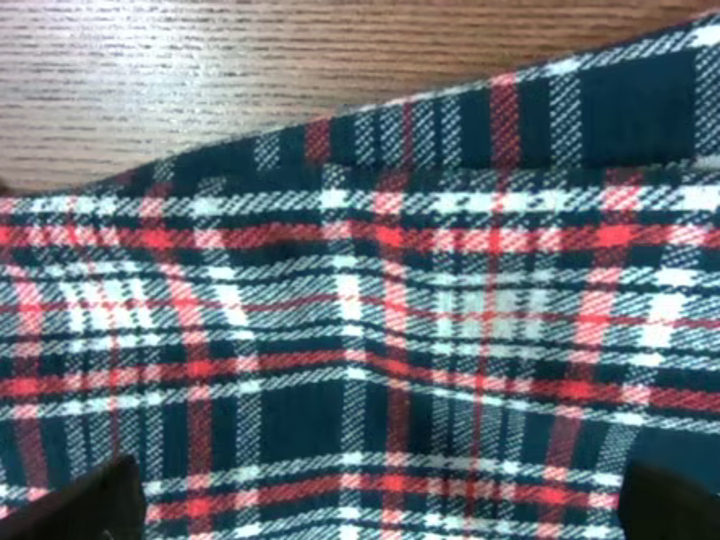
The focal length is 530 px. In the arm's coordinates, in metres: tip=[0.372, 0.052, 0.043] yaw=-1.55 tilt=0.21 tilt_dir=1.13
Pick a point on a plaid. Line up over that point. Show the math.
Plaid: pixel (454, 294)
Where the gripper would land: (427, 363)
Gap right in the image ~ 0.006 m
Gap up in the image ~ 0.020 m
Image right, in the arm's axes = (cos(yaw), sin(yaw)) = (cos(-1.55), sin(-1.55)) = (0.021, -1.000)
Image up, in the arm's axes = (-sin(yaw), cos(yaw)) = (1.000, 0.021)
Move = gap right * image right + gap up * image up = 0.006 * (0.021, -1.000) + 0.020 * (1.000, 0.021) = (0.020, -0.006) m
Target = tip + move = (0.372, 0.052) + (0.020, -0.006) = (0.392, 0.046) m
Length of the move = sqrt(0.020**2 + (-0.006)**2) = 0.021 m
Already lined up (within 0.02 m)? 0.021 >= 0.02, so no
